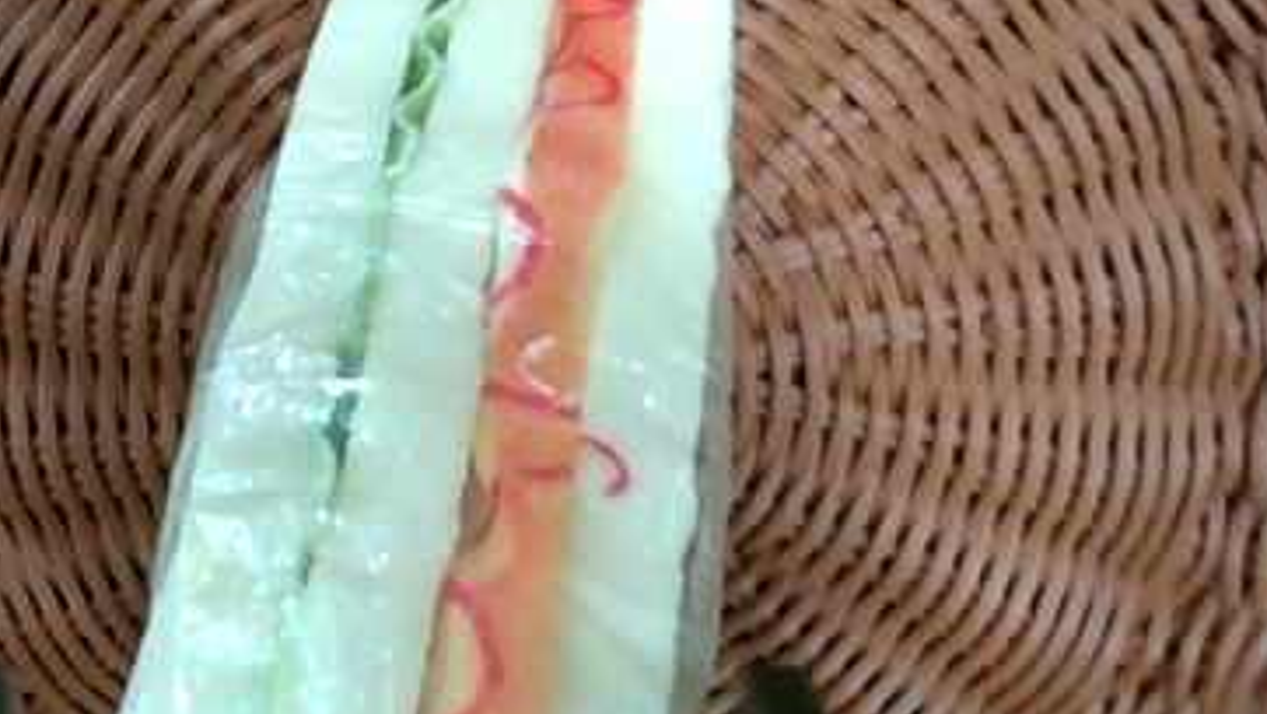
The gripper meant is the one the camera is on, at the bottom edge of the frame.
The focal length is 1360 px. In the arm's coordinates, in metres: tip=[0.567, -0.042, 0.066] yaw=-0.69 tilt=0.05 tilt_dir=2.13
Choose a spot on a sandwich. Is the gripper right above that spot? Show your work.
Sandwich: at (460, 561)
Spot straight below the gripper: (384, 697)
Gap right in the picture ~ 0.011 m
Gap up in the picture ~ 0.030 m
Picture right, in the arm's axes = (cos(yaw), sin(yaw)) = (cos(-0.69), sin(-0.69)) = (0.771, -0.637)
Picture up, in the arm's axes = (-sin(yaw), cos(yaw)) = (0.637, 0.771)
Move = gap right * picture right + gap up * picture up = 0.011 * (0.771, -0.637) + 0.030 * (0.637, 0.771) = (0.028, 0.016) m
New position = tip + move = (0.567, -0.042) + (0.028, 0.016) = (0.595, -0.026) m
Length of the move = sqrt(0.028**2 + 0.016**2) = 0.032 m
Lined up (within 0.02 m)? 0.032 >= 0.02, so no
